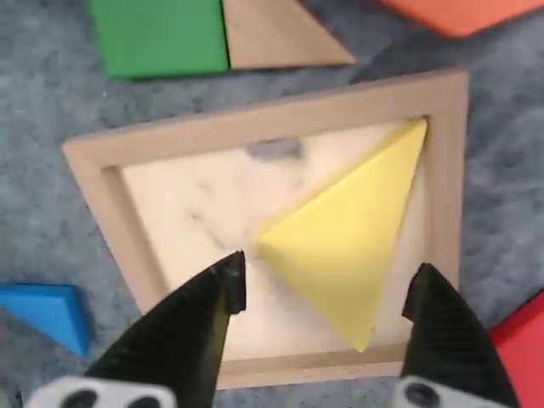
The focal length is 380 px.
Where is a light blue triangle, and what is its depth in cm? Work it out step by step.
Pixel: (42, 310)
Edges: (15, 283), (91, 329)
Span in the image = √((91 - 15)² + (329 - 283)²) = 89 px
Physical span ≈ 3.7 cm
Distance = focal length × physical span / span in the image = 380 × 3.7 / 89 = 15.8 cm
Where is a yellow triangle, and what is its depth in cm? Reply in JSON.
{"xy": [357, 246], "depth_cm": 14.0}
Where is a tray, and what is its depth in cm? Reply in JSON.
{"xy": [256, 127], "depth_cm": 11.7}
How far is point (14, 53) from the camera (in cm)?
11.9
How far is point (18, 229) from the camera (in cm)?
14.9
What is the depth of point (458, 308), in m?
0.10
